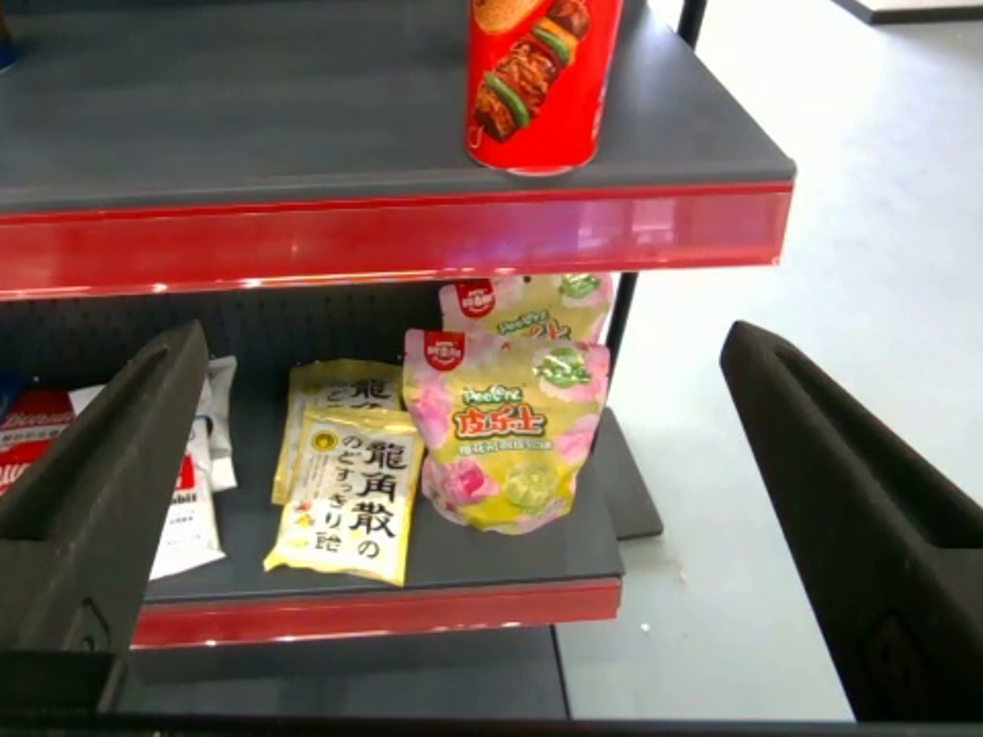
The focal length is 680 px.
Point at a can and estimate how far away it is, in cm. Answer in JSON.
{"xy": [541, 50], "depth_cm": 27.8}
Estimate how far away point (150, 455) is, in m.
0.104
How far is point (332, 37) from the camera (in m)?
0.469
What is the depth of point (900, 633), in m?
0.082
